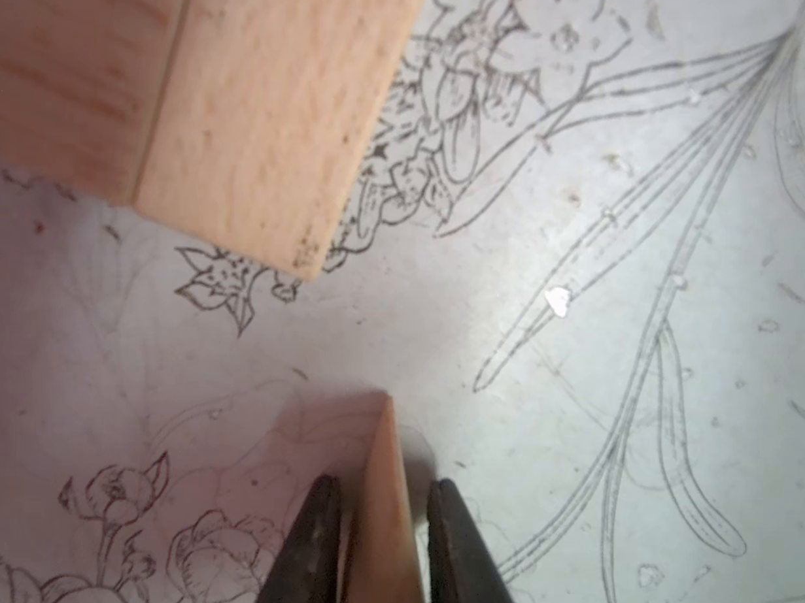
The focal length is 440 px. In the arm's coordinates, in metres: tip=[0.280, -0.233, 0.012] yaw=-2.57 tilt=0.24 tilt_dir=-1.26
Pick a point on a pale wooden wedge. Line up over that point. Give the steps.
Pale wooden wedge: pixel (382, 549)
Spot straight below the gripper: (386, 504)
Error right in the image ≈ -0.002 m
Error up in the image ≈ 0.007 m, after correcting for the viewing angle (in raw pixels, the point is below the landing spot)
Image right, in the arm's axes = (cos(yaw), sin(yaw)) = (cos(-2.57), sin(-2.57)) = (-0.841, -0.541)
Image up, in the arm's axes = (-sin(yaw), cos(yaw)) = (0.541, -0.841)
Move = error right × image right + error up × image up = -0.002 × (-0.841, -0.541) + 0.007 × (0.541, -0.841) = (0.005, -0.005) m
Goal = tip + move = (0.280, -0.233) + (0.005, -0.005) = (0.285, -0.238) m
Length of the move = √(0.005² + (-0.005)²) = 0.007 m
Lined up before moving (within 0.02 m)? 0.007 < 0.02, so yes
